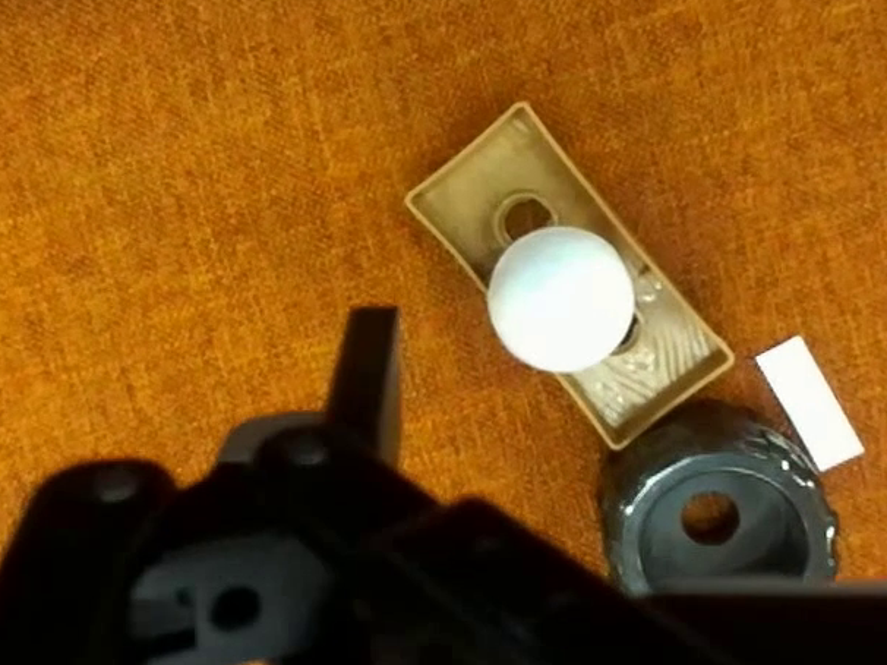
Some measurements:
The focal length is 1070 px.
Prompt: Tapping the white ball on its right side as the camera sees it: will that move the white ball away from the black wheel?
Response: Yes.

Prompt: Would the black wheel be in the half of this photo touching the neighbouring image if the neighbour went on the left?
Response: No.

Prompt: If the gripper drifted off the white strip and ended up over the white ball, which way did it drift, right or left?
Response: Left.

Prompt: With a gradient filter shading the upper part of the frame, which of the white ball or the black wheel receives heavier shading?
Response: The white ball.

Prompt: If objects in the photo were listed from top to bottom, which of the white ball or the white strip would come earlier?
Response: The white ball.

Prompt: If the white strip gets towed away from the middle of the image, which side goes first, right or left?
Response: Right.

